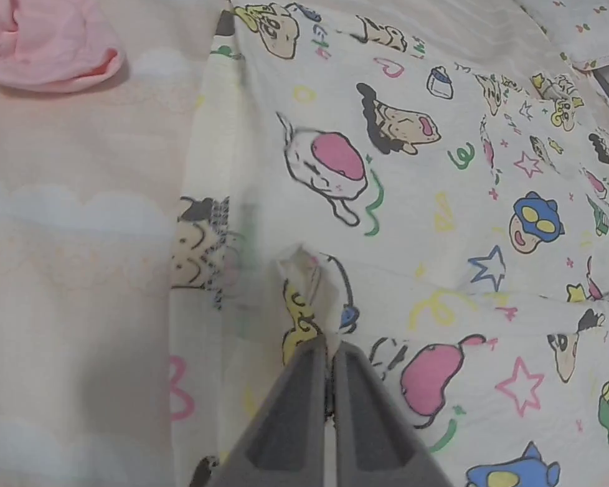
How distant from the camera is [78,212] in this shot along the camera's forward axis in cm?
10.0

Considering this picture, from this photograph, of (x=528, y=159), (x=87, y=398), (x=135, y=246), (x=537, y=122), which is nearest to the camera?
(x=87, y=398)

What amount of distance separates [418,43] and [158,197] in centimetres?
21.8

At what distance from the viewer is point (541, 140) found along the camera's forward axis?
0.26 m

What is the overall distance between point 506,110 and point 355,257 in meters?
0.23

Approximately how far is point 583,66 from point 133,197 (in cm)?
97.7

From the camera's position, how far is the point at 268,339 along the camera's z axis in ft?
0.33

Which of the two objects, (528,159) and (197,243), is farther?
(528,159)

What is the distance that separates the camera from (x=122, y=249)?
0.10 metres

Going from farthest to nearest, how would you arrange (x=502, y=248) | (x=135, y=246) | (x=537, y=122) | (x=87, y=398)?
(x=537, y=122)
(x=502, y=248)
(x=135, y=246)
(x=87, y=398)

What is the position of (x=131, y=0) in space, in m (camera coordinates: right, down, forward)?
(-0.104, -0.133, 0.140)

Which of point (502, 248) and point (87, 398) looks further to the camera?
point (502, 248)

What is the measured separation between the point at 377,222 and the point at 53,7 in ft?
0.62

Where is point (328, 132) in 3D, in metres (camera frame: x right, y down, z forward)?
(0.011, -0.051, 0.142)

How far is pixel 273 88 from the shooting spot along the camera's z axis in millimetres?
138

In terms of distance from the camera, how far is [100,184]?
106mm

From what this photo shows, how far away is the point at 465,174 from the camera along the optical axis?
17.3 centimetres

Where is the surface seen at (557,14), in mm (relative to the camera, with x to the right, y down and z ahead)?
(650, -555, 540)

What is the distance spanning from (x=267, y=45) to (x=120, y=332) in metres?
0.15

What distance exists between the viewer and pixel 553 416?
0.382ft

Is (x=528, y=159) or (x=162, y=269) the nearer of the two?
(x=162, y=269)

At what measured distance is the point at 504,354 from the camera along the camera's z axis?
11.9 cm

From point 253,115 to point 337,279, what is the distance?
0.08m
